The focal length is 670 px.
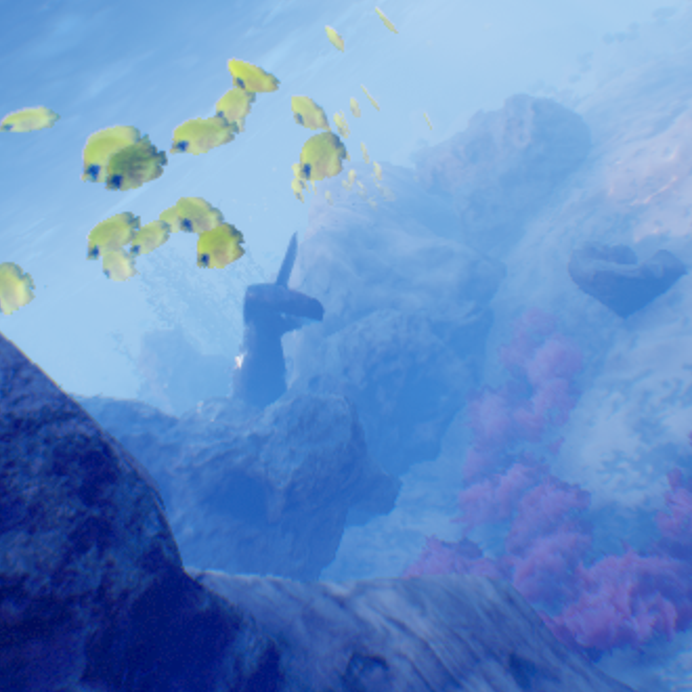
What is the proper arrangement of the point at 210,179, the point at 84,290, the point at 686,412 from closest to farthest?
the point at 686,412, the point at 210,179, the point at 84,290

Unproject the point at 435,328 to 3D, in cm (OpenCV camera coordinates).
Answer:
(236, -62, 1859)

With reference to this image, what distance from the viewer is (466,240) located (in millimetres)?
21908

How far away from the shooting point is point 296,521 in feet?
42.3

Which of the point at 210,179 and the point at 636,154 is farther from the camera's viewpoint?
the point at 210,179

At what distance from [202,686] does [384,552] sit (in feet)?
29.0

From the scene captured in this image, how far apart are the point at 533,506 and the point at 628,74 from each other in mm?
18778

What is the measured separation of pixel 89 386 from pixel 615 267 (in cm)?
5733

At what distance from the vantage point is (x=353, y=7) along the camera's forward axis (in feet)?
123

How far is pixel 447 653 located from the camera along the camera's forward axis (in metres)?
7.03

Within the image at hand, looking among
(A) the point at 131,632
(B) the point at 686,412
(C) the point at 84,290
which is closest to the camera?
(A) the point at 131,632

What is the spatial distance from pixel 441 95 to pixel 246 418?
50852mm

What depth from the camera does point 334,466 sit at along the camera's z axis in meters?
12.5

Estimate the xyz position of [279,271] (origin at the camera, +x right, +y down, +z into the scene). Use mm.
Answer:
(-1576, -1819, 15601)

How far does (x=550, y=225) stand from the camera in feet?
61.2

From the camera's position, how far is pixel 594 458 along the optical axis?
13.1 metres

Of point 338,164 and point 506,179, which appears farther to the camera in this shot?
point 506,179

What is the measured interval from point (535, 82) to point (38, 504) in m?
33.2

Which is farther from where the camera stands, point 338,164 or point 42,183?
point 42,183

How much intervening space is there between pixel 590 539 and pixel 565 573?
894mm

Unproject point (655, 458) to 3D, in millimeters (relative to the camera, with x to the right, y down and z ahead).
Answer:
(5110, 1720, 12170)

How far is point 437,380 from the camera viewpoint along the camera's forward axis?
59.5 feet

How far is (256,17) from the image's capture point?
2692cm
